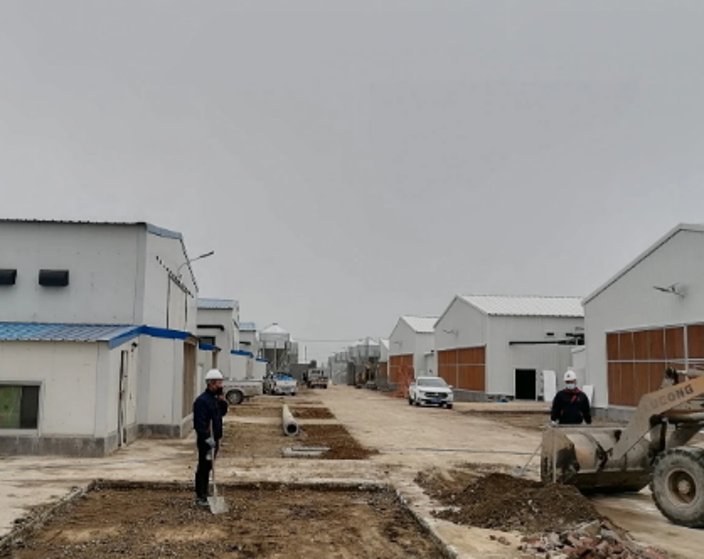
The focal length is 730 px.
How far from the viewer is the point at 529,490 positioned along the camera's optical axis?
427 inches

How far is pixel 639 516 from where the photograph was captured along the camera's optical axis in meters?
11.1

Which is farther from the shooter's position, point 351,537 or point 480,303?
point 480,303

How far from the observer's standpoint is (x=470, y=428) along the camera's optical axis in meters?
27.5

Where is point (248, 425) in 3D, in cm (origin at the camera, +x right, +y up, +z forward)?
(-376, -528, 2611)

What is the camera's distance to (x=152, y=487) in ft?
42.0

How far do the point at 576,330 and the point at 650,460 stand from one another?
34486 mm

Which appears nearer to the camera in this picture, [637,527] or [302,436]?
[637,527]

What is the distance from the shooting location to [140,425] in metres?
20.8

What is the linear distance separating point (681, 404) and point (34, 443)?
13335 millimetres

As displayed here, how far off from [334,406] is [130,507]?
29846 mm

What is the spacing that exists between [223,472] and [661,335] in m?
19.4

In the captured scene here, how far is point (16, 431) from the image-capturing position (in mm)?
16222

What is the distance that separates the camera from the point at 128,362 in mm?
19061

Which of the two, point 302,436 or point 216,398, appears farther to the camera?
point 302,436

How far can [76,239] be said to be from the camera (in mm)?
20806

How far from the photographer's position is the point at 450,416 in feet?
112

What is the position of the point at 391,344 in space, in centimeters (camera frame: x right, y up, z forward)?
(419, -699, 7819)

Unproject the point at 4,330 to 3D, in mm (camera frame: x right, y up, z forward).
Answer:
(-8355, -1240, 17059)

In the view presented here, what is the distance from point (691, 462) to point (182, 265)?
1935 cm

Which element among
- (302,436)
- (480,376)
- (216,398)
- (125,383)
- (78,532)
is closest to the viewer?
(78,532)

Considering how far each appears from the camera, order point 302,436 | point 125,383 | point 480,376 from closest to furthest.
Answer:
point 125,383
point 302,436
point 480,376

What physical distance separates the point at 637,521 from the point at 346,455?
27.1ft
